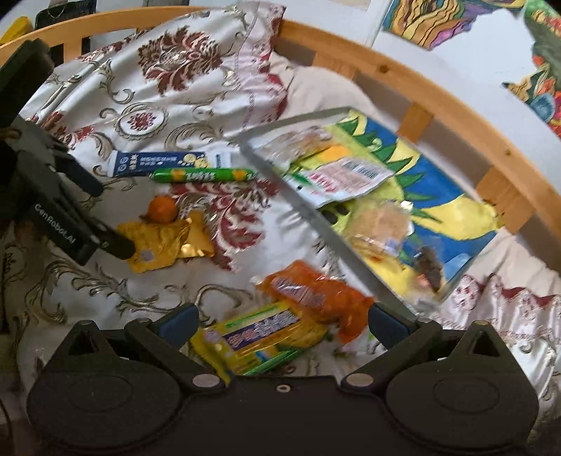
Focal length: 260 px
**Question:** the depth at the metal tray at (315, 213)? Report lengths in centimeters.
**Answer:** 28.5cm

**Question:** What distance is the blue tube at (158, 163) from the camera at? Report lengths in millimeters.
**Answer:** 309mm

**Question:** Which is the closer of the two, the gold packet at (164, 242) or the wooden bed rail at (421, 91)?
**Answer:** the gold packet

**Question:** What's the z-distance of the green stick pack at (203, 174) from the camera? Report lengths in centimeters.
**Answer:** 31.5cm

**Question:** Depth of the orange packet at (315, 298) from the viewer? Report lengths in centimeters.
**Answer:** 22.4cm

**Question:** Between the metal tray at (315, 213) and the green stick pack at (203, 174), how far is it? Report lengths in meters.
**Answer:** 0.149m

